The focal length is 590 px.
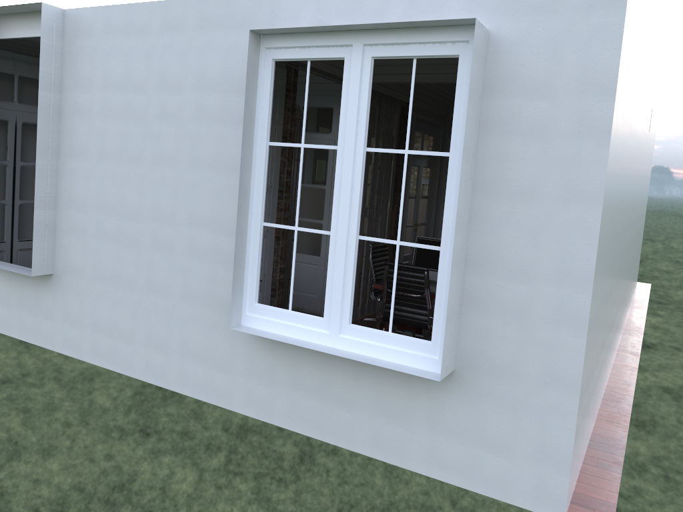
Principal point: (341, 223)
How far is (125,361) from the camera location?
4885mm

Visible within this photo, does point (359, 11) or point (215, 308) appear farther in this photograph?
point (215, 308)

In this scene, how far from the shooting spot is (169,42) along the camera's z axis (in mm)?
4520

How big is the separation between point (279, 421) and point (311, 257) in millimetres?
3355

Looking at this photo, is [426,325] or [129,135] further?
[426,325]

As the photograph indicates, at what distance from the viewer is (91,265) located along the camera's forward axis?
504 centimetres

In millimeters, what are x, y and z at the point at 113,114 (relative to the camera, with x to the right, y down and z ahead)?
(-1869, -892, 4846)

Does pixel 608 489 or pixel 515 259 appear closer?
pixel 515 259

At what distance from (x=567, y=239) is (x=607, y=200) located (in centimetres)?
37

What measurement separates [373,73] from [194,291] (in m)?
3.06

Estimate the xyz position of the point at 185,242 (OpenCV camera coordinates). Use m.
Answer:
(-1.20, 0.15, 4.52)

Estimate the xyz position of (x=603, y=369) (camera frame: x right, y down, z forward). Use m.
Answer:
(2.14, 1.20, 4.83)

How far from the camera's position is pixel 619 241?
484cm

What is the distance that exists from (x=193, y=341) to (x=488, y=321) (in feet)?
7.50

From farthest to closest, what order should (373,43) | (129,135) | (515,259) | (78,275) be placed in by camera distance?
(78,275) → (129,135) → (373,43) → (515,259)

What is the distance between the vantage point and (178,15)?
4470mm

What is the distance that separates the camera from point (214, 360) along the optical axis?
4420mm

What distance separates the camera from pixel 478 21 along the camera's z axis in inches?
125

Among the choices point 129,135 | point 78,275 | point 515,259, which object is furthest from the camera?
point 78,275

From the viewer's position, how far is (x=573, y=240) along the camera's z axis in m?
3.18

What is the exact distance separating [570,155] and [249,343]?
2.50 metres

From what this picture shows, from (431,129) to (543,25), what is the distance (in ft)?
18.3

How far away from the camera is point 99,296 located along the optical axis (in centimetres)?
501
